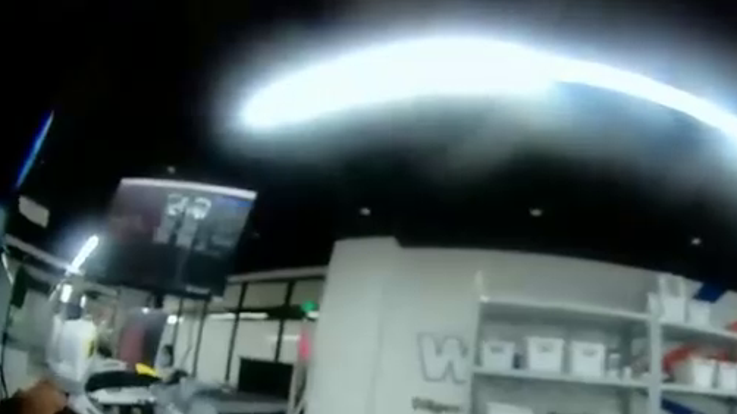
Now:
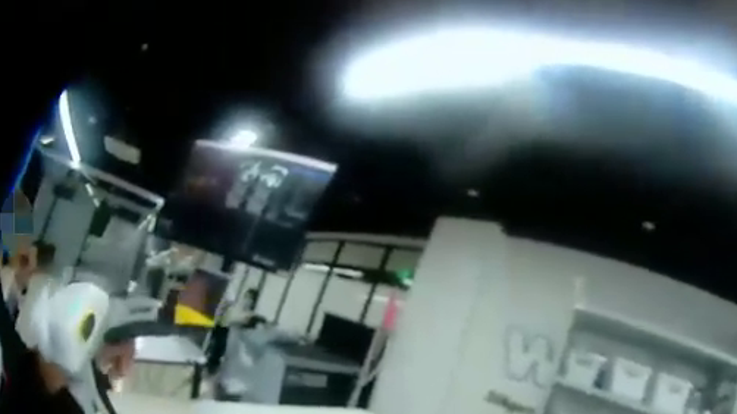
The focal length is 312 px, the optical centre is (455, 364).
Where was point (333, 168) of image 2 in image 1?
[253, 195]
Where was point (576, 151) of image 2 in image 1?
[460, 156]
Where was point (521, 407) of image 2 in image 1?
[447, 407]
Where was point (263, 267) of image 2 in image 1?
[195, 300]
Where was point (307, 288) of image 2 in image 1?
[218, 338]
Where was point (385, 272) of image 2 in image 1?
[290, 307]
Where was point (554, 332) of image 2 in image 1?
[462, 329]
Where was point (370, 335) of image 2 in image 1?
[289, 371]
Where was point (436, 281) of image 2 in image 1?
[343, 305]
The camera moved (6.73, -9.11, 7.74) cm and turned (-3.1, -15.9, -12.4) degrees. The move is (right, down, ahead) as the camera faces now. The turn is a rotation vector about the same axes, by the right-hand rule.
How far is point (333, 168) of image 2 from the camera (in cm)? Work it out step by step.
Match in image 1: (253, 195)
Lens distortion: too large to triangulate
Depth ≈ 72.3 cm
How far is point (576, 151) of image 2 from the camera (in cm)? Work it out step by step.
Match in image 1: (460, 156)
Lens distortion: too large to triangulate
Depth ≈ 167.9 cm
